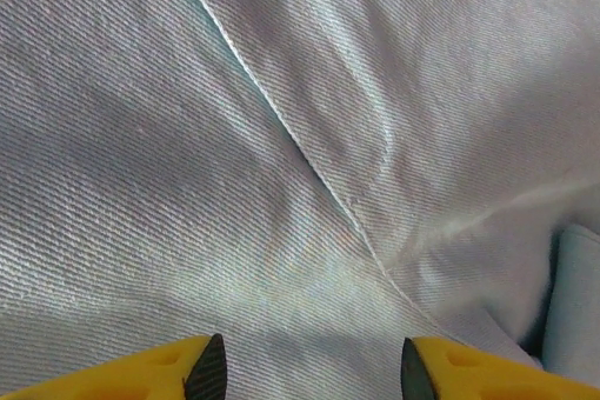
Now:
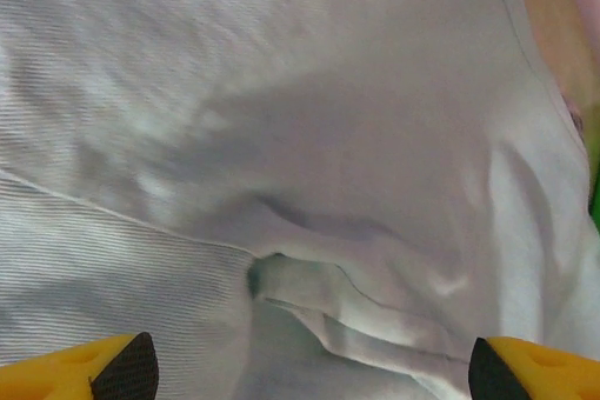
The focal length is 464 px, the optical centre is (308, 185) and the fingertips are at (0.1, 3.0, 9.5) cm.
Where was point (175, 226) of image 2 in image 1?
[434, 314]
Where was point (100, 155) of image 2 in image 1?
[415, 239]
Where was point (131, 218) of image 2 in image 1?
[407, 297]
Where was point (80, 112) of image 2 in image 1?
[426, 201]
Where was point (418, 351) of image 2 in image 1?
out of view
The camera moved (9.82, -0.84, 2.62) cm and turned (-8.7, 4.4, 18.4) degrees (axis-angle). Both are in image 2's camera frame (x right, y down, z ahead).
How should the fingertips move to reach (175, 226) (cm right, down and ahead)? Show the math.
In image 1: (434, 314)
Lens distortion: small
Corrected for the turn = (434, 314) rotated by (8.7, -4.4, -18.4) degrees = (416, 202)
Shift in x = 416 - 175 = 241 px
Pixels from centre = 416 - 308 = 108 px
Depth = (focal length * move right - pixels from centre * move ahead) / shift = (464 * 9.82 - 108 * 2.62) / 241 = (4556.48 - 282.96) / 241 = 4273.52 / 241 = 17.7 cm
Right of the camera = (x - centre x) * depth / focal length = (175 - 308) * 17.7 / 464 = -5.1 cm
Down from the camera = (y - centre y) * depth / focal length = (226 - 185) * 17.7 / 464 = 1.6 cm
Offset = (right, down, depth) - fingertips = (-5.1, 1.6, 17.7) - (0.1, 3.0, 9.5) = (-5.2, -1.4, 8.2) cm
Between the fingers? no
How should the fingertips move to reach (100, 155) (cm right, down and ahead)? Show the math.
In image 1: (415, 239)
Lens distortion: small
Corrected for the turn = (415, 239) rotated by (8.7, -4.4, -18.4) degrees = (379, 139)
Shift in x = 379 - 100 = 279 px
Pixels from centre = 379 - 308 = 71 px
Depth = (focal length * move right - pixels from centre * move ahead) / shift = (464 * 9.82 - 71 * 2.62) / 279 = (4556.48 - 186.02) / 279 = 4370.46 / 279 = 15.7 cm
Right of the camera = (x - centre x) * depth / focal length = (100 - 308) * 15.7 / 464 = -7.0 cm
Down from the camera = (y - centre y) * depth / focal length = (155 - 185) * 15.7 / 464 = -1.0 cm
Offset = (right, down, depth) - fingertips = (-7.0, -1.0, 15.7) - (0.1, 3.0, 9.5) = (-7.1, -4.0, 6.2) cm
Between the fingers? no
